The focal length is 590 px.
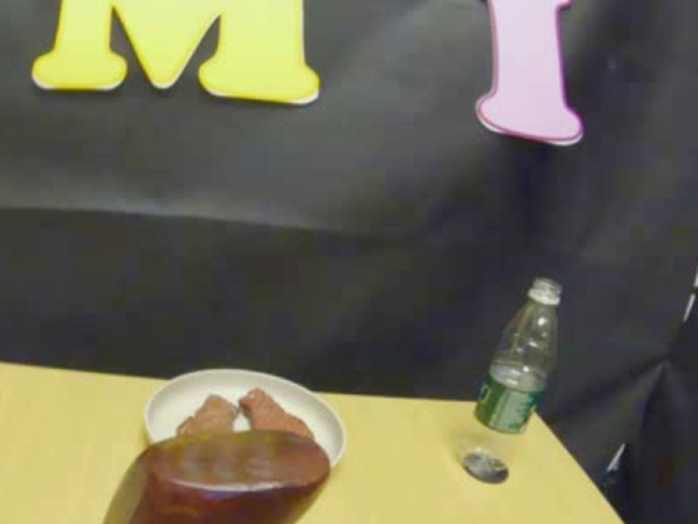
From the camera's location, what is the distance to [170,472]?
0.075m

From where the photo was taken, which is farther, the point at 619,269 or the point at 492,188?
the point at 619,269

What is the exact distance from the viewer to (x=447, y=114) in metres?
0.755

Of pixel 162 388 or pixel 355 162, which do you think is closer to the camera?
pixel 162 388

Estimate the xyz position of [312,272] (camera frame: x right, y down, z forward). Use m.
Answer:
(-0.047, 0.016, 0.746)

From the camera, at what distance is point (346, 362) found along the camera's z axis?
793 mm

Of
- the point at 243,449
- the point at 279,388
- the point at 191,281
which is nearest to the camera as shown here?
the point at 243,449

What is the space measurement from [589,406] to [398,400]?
1.583ft

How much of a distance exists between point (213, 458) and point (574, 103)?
879mm

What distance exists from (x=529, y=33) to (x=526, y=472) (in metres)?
0.653

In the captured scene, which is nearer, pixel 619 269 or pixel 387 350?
pixel 387 350

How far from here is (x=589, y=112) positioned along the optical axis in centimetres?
82.1

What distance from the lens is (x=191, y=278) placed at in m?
0.699

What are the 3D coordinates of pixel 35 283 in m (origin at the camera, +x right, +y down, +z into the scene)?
(-0.384, 0.024, 0.637)

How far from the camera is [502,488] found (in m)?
0.548

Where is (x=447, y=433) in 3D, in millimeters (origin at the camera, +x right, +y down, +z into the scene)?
(124, 213, 641)

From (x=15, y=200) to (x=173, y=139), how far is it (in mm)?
211

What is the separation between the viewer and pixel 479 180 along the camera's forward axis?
30.98 inches

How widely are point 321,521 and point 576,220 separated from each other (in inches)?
25.13

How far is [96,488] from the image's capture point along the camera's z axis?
1.365 ft

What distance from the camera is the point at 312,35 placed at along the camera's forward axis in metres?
0.690

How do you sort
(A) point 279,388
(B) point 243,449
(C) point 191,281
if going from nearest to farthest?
(B) point 243,449 → (A) point 279,388 → (C) point 191,281

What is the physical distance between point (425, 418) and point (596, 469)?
614mm
